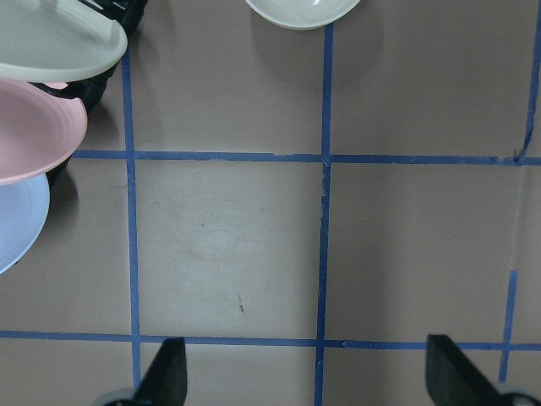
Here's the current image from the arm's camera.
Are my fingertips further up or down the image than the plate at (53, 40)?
In the image, the fingertips appear further down.
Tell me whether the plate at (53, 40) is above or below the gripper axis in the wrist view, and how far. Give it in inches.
Around 7.8 inches up, I think.
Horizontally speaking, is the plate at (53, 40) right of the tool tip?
no
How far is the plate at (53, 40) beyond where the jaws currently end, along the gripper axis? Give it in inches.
It's 10.3 inches.
